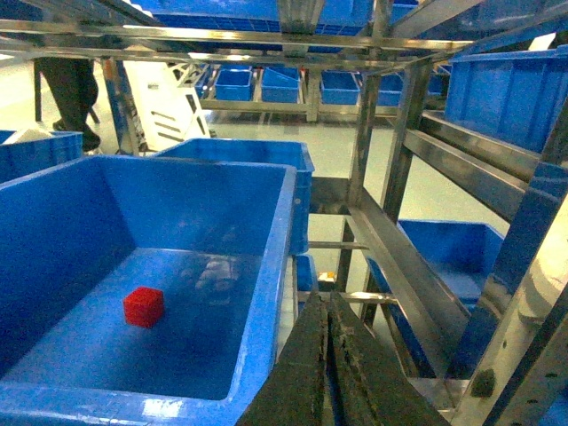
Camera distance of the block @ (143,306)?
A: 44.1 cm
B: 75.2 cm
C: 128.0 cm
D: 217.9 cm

A

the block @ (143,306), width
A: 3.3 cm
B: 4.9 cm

B

